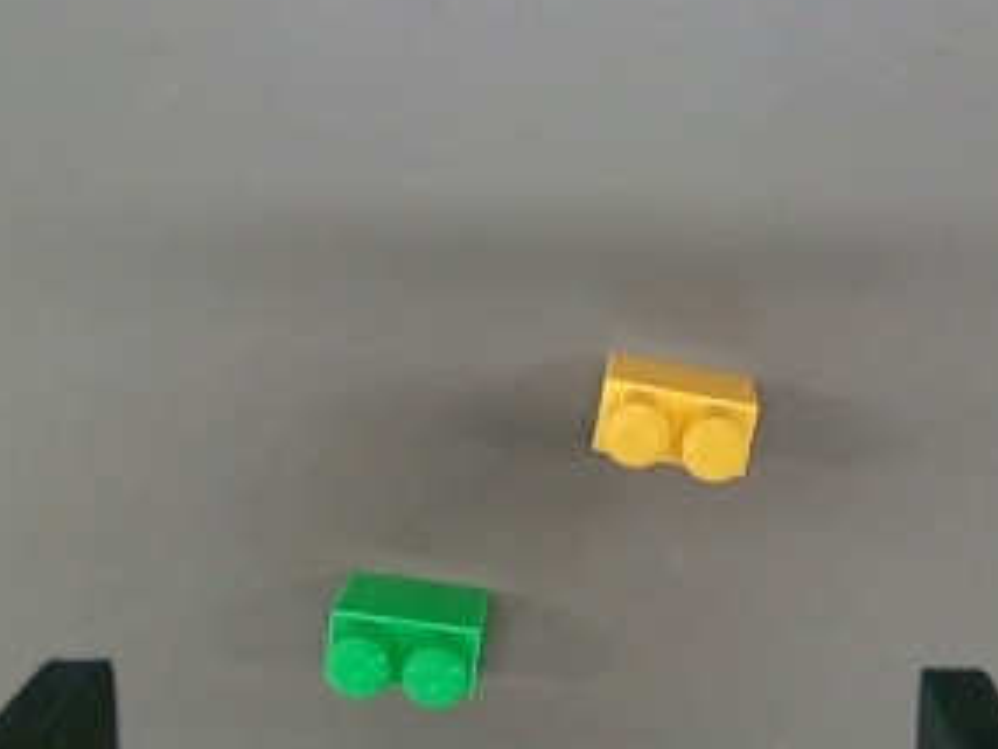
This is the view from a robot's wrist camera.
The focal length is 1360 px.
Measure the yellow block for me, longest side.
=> around 0.061 metres
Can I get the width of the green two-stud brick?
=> around 0.063 metres
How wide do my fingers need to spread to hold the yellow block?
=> around 0.037 metres
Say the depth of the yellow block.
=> around 0.537 metres
